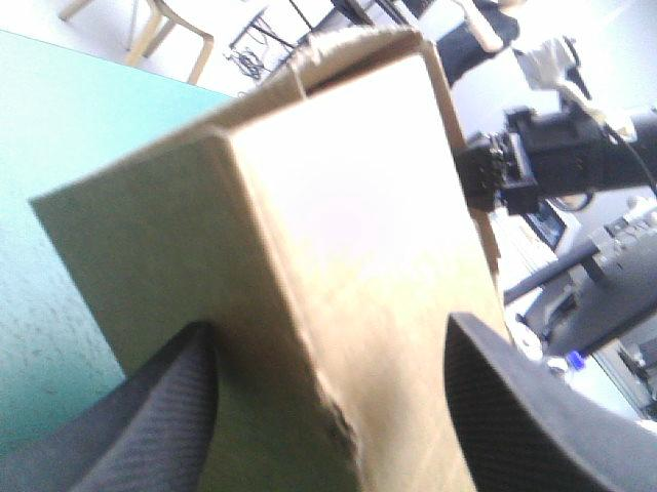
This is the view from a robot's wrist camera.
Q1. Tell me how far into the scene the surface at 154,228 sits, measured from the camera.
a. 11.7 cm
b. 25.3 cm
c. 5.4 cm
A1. a

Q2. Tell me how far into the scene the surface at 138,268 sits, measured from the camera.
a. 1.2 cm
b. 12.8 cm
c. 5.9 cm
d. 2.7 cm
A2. b

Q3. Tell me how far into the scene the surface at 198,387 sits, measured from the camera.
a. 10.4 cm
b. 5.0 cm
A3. a

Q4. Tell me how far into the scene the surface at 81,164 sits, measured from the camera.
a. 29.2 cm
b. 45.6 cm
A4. b

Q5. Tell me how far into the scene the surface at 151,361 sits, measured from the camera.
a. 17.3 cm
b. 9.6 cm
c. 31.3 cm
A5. b

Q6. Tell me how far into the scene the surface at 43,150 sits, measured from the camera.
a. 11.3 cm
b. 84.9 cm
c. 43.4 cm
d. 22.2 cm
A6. c

